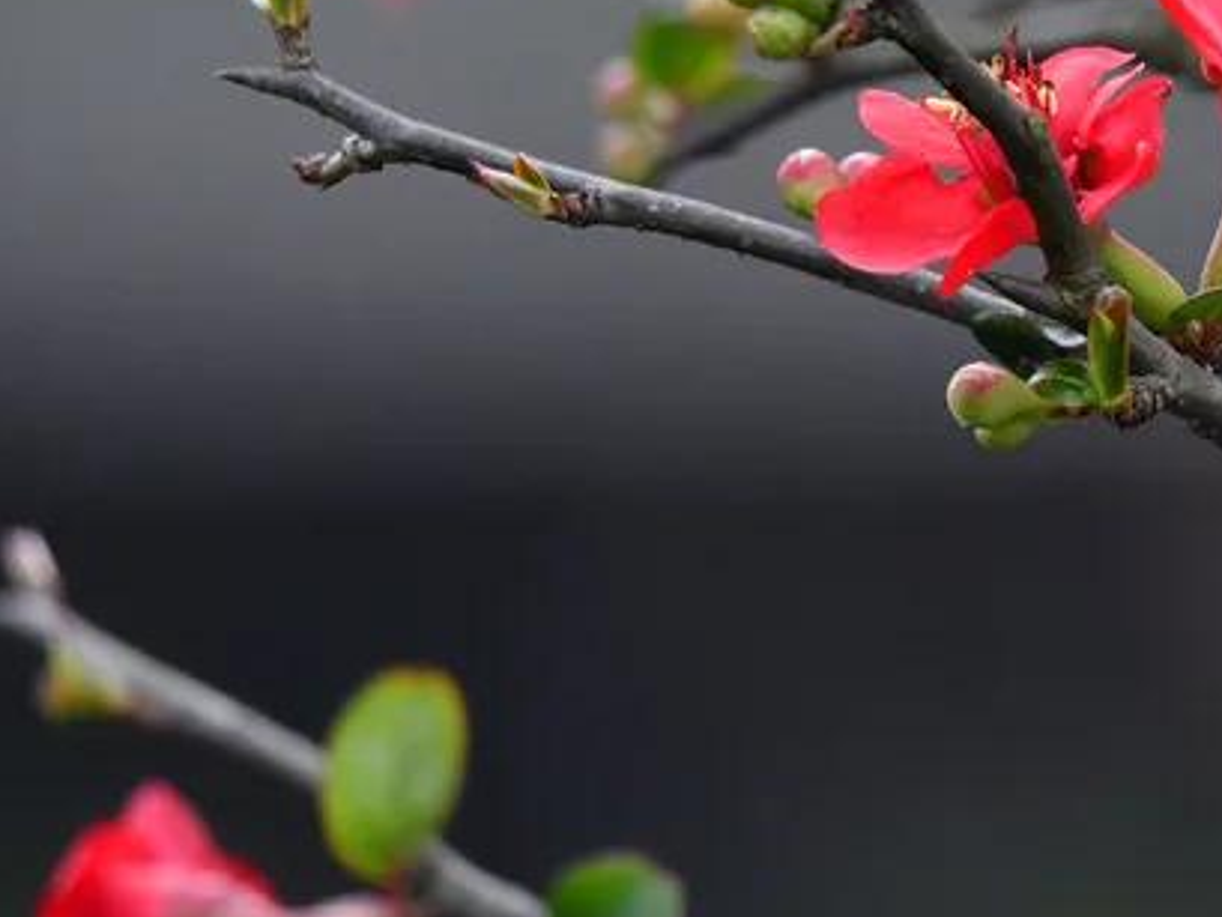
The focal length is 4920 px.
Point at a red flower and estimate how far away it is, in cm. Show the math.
Location: (975, 177)
Edge pixels: (820, 237), (1169, 91)
Span in pixels = sqrt((1169 - 820)^2 + (237 - 91)^2) = 378 px
Physical span ≈ 3.4 cm
Distance from the camera = focal length * physical span / span in pixels = 4920 * 3.4 / 378 = 44.3 cm
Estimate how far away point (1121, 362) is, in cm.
42.8
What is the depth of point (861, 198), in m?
0.438
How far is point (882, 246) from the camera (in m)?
0.437
